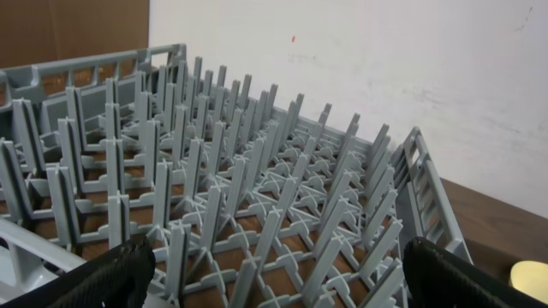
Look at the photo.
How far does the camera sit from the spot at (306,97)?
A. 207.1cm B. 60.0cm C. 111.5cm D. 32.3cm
B. 60.0cm
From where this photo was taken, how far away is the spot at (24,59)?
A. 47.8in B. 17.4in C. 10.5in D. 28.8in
B. 17.4in
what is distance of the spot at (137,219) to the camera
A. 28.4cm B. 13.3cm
A. 28.4cm
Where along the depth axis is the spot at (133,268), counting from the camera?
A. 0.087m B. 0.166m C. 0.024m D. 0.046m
A. 0.087m
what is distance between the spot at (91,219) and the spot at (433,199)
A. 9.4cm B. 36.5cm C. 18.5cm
B. 36.5cm
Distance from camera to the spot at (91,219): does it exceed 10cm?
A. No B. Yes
B. Yes
